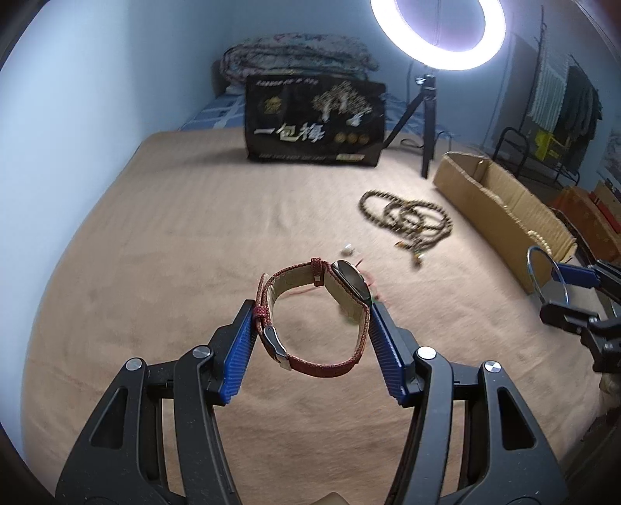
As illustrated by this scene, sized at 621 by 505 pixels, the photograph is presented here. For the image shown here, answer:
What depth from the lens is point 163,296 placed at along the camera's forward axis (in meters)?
0.20

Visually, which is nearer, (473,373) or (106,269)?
(473,373)

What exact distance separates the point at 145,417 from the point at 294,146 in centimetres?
39.6

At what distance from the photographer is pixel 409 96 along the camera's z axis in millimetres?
1443

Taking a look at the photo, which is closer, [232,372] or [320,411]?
[232,372]

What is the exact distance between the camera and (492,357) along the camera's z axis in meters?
0.17

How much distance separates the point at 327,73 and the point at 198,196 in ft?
3.25

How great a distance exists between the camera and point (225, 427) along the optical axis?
0.420 ft

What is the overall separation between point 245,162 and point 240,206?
130 mm

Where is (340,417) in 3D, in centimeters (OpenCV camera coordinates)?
(2.2, 12.5, 14.1)

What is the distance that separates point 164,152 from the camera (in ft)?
1.35

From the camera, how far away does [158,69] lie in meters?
0.41

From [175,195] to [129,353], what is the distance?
232 mm

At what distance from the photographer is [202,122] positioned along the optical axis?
62.0cm

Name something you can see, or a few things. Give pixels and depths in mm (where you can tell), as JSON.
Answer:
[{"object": "folded quilt", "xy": [295, 54], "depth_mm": 832}, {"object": "tan blanket", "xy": [155, 252], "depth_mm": 230}, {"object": "black printed bag", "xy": [314, 120], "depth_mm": 357}, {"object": "box", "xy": [500, 202]}, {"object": "wristwatch", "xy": [345, 285], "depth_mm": 115}, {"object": "tripod", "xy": [431, 116], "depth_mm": 366}]

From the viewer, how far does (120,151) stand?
1.149 ft

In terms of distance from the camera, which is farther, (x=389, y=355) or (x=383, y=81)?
(x=383, y=81)

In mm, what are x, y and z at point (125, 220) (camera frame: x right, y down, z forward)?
(-264, -35, 263)
